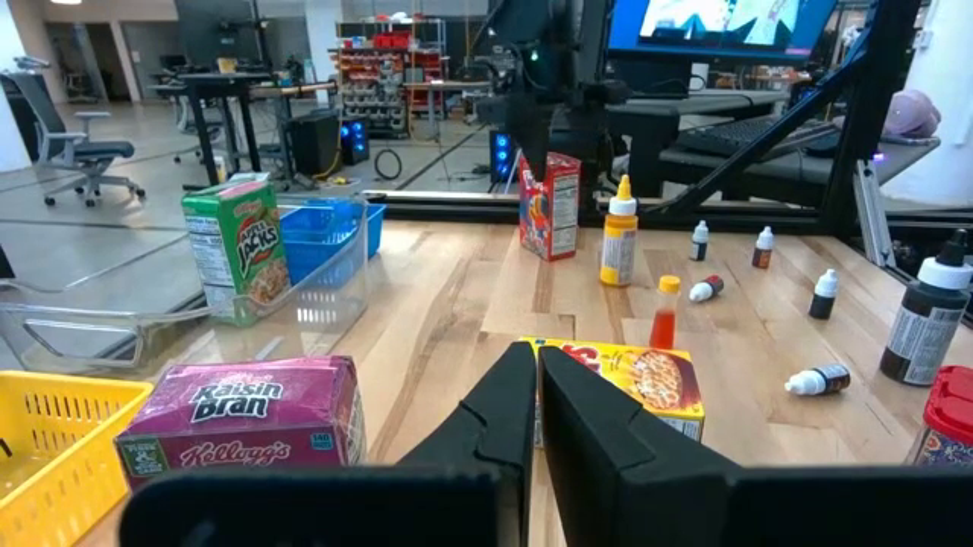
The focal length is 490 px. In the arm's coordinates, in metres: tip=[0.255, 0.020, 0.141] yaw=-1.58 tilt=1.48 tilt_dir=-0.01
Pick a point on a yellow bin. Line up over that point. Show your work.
Yellow bin: pixel (66, 412)
Going straight down, the gripper lands: below the picture
Offset right in the picture ≈ -0.300 m
Offset up in the picture ≈ 0.166 m
Picture right, in the arm's axes = (cos(yaw), sin(yaw)) = (cos(-1.58), sin(-1.58)) = (-0.009, -1.000)
Picture up, in the arm's axes = (-sin(yaw), cos(yaw)) = (1.000, -0.009)
Move = offset right · picture right + offset up · picture up = -0.300 · (-0.009, -1.000) + 0.166 · (1.000, -0.009) = (0.169, 0.299) m
New position = tip + move = (0.255, 0.020) + (0.169, 0.299) = (0.424, 0.319) m
Length of the move = √(0.169² + 0.299²) = 0.343 m
Already lined up (within 0.02 m)? 0.343 ≥ 0.02, so no
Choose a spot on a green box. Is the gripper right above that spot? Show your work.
Green box: pixel (231, 213)
Going straight down, the gripper lands: below the picture
Offset right in the picture ≈ -0.248 m
Offset up in the picture ≈ 0.335 m
Picture right, in the arm's axes = (cos(yaw), sin(yaw)) = (cos(-1.58), sin(-1.58)) = (-0.009, -1.000)
Picture up, in the arm's axes = (-sin(yaw), cos(yaw)) = (1.000, -0.009)
Move = offset right · picture right + offset up · picture up = -0.248 · (-0.009, -1.000) + 0.335 · (1.000, -0.009) = (0.337, 0.245) m
New position = tip + move = (0.255, 0.020) + (0.337, 0.245) = (0.592, 0.265) m
Length of the move = √(0.337² + 0.245²) = 0.417 m
Lined up (within 0.02 m)? 0.417 ≥ 0.02, so no
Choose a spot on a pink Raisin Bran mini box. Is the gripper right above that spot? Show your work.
Pink Raisin Bran mini box: pixel (262, 415)
Going straight down, the gripper lands: below the picture
Offset right in the picture ≈ -0.093 m
Offset up in the picture ≈ 0.047 m
Picture right, in the arm's axes = (cos(yaw), sin(yaw)) = (cos(-1.58), sin(-1.58)) = (-0.009, -1.000)
Picture up, in the arm's axes = (-sin(yaw), cos(yaw)) = (1.000, -0.009)
Move = offset right · picture right + offset up · picture up = -0.093 · (-0.009, -1.000) + 0.047 · (1.000, -0.009) = (0.048, 0.093) m
New position = tip + move = (0.255, 0.020) + (0.048, 0.093) = (0.303, 0.113) m
Length of the move = √(0.048² + 0.093²) = 0.105 m
Lined up (within 0.02 m)? 0.105 ≥ 0.02, so no
